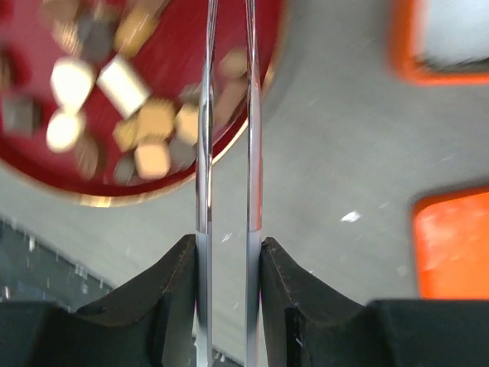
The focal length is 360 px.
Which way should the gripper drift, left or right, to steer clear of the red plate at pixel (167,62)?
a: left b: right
b
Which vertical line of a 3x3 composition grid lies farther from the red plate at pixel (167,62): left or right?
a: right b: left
a
